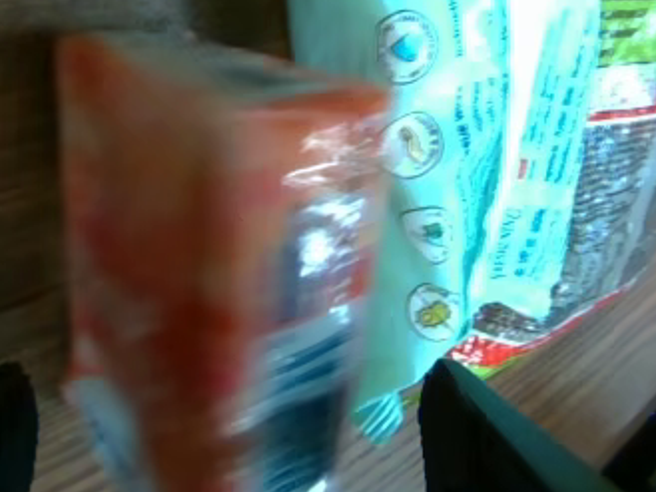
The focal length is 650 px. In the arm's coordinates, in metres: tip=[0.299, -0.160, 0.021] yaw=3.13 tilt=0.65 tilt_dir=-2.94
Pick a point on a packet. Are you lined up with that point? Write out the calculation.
Packet: at (224, 186)
Going straight down, the gripper lands at: (226, 395)
Offset right in the image ≈ -0.010 m
Offset up in the image ≈ 0.039 m
Image right, in the arm's axes = (cos(yaw), sin(yaw)) = (cos(3.13), sin(3.13)) = (-1.000, 0.012)
Image up, in the arm's axes = (-sin(yaw), cos(yaw)) = (-0.012, -1.000)
Move = offset right · image right + offset up · image up = -0.010 · (-1.000, 0.012) + 0.039 · (-0.012, -1.000) = (0.010, -0.039) m
Target = tip + move = (0.299, -0.160) + (0.010, -0.039) = (0.309, -0.199) m
Length of the move = √(0.010² + (-0.039)²) = 0.040 m
Lined up (within 0.02 m)? 0.040 ≥ 0.02, so no
